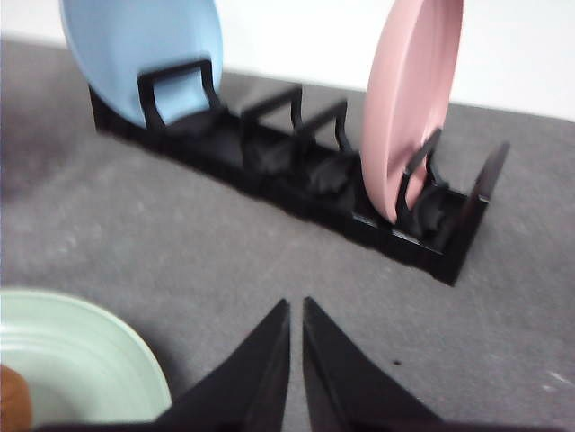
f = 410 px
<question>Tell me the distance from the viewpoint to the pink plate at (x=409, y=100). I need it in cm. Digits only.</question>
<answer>37.8</answer>
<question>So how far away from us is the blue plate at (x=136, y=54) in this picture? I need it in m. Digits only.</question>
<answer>0.433</answer>
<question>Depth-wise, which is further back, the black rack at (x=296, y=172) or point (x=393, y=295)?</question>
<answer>black rack at (x=296, y=172)</answer>
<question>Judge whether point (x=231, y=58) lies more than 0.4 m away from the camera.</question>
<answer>yep</answer>
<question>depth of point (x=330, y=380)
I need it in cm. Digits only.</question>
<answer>7.0</answer>
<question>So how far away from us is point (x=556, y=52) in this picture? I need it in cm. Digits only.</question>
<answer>61.1</answer>
